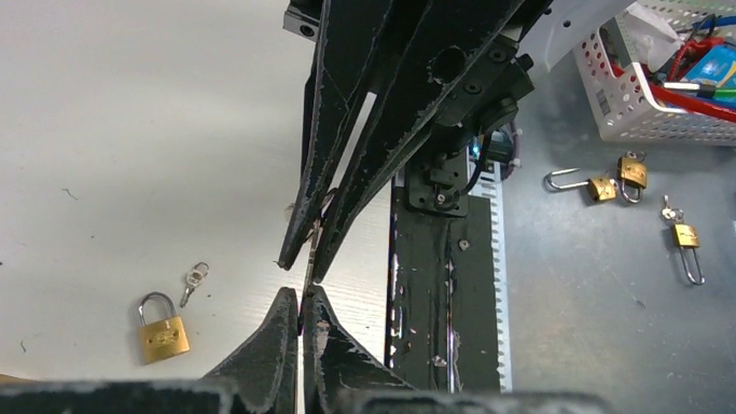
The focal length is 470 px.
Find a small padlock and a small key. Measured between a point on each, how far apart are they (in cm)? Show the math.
Small padlock: at (162, 334), depth ≈ 38.8 cm
Small key: at (197, 273), depth ≈ 42.0 cm
Difference across the image ≈ 5.4 cm
Depth difference = 42.0 - 38.8 = 3.2 cm
Distance = √(difference across the image² + depth difference²) = √(5.4² + 3.2²) = 6.3 cm
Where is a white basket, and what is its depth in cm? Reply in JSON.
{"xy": [632, 119], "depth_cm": 54.3}
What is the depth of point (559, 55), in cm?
37.9
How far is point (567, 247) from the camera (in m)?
0.524
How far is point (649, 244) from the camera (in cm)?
55.3
